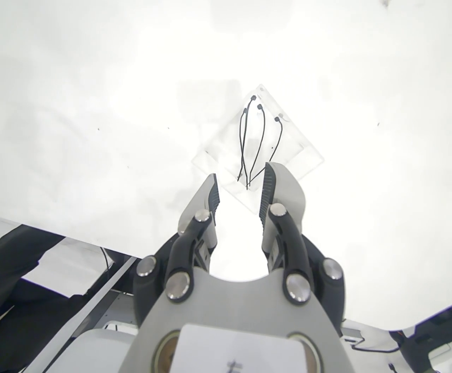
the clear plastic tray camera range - 7.0 inches.
